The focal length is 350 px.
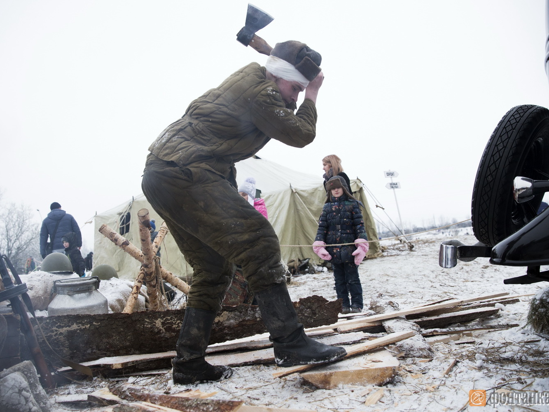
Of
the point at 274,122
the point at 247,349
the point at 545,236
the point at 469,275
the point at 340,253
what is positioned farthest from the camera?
the point at 469,275

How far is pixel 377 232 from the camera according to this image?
11404 mm

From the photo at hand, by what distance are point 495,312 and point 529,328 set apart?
566mm

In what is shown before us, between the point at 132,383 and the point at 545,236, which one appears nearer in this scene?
the point at 545,236

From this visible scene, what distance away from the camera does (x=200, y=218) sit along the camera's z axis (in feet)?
6.24

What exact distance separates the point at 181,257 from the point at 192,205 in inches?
360

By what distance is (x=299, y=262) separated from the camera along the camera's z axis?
10163 millimetres

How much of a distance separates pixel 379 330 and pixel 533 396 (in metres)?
1.36

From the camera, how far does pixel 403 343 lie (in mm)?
2358

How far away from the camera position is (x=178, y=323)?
101 inches

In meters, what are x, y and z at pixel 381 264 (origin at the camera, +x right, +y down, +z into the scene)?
(2.75, 1.49, 9.06)

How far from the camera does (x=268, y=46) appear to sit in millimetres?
2513

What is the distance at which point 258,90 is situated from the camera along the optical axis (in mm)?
1968

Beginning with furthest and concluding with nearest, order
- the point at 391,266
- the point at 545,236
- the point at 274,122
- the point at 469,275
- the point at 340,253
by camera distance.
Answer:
1. the point at 391,266
2. the point at 469,275
3. the point at 340,253
4. the point at 274,122
5. the point at 545,236

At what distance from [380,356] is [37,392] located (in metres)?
1.90

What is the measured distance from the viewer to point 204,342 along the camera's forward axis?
2.07m

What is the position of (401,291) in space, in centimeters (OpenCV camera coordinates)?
(185, 125, 516)

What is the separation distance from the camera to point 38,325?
97.0 inches

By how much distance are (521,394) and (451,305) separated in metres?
1.66

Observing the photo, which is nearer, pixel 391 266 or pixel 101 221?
pixel 391 266

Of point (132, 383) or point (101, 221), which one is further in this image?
point (101, 221)

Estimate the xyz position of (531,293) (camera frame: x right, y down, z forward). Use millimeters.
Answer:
(2879, 975, 3979)

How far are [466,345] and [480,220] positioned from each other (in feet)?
2.98
